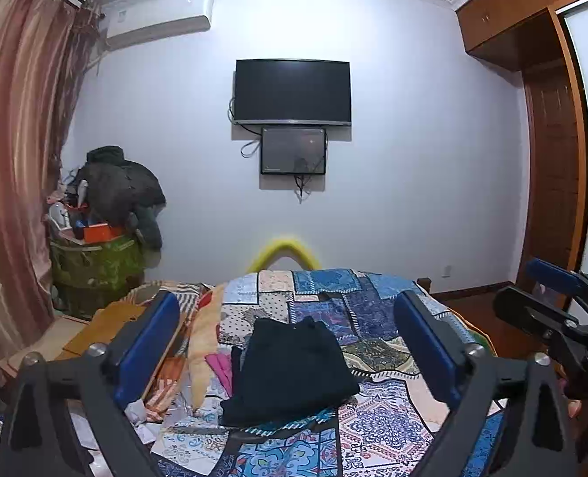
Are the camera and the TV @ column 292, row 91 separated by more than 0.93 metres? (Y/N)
Y
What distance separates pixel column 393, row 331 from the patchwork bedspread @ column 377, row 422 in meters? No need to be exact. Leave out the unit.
0.4
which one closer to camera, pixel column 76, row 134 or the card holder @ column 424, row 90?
card holder not found
